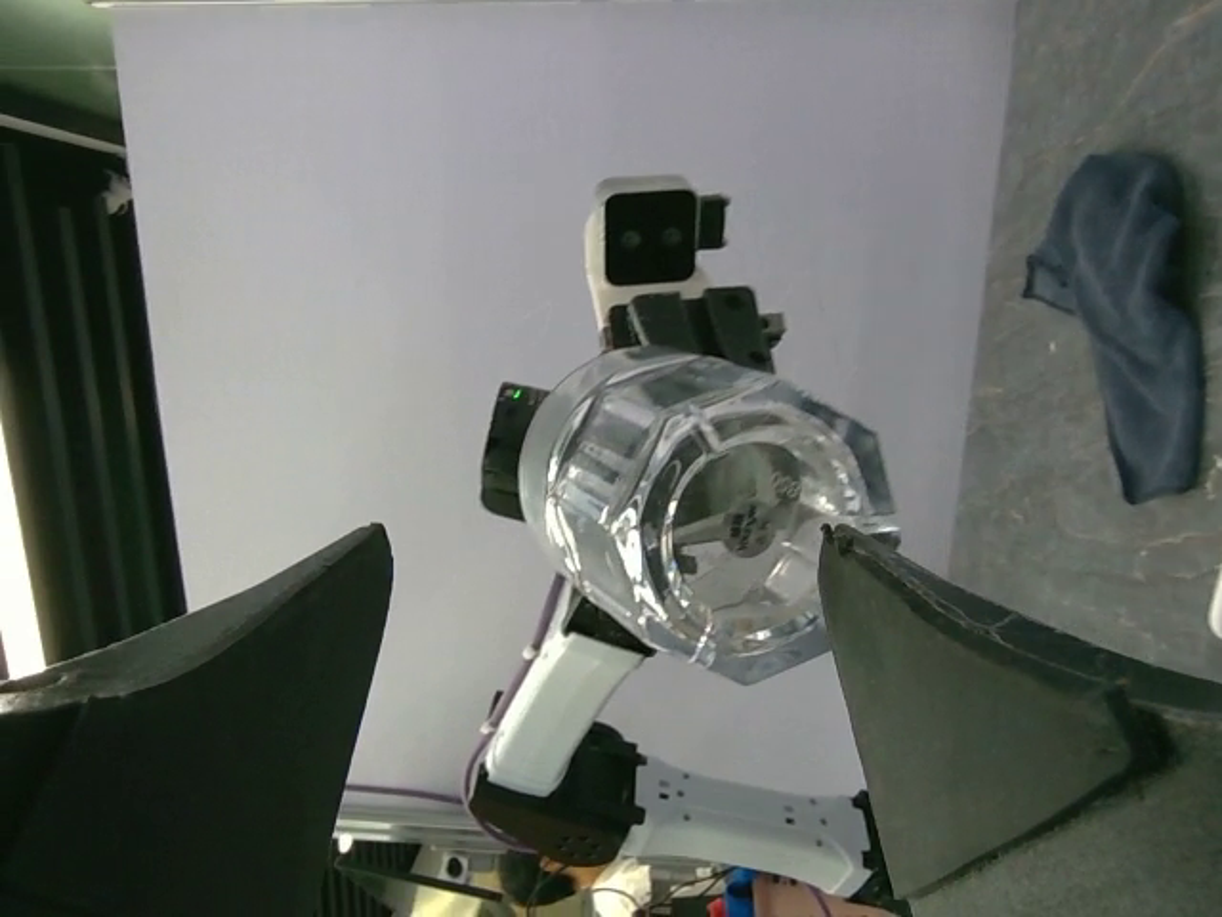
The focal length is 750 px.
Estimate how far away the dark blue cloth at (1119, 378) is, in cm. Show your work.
Actual size ≈ 23.2 cm
Opposite edges: (1094, 155), (1134, 502)
Apparent size = sqrt((1134 - 1094)^2 + (502 - 155)^2) = 349 px
Depth = focal length * actual size / apparent size = 750 * 23.2 / 349 = 49.9 cm
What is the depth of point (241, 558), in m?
0.927
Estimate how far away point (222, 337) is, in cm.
85.7
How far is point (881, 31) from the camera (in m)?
0.745
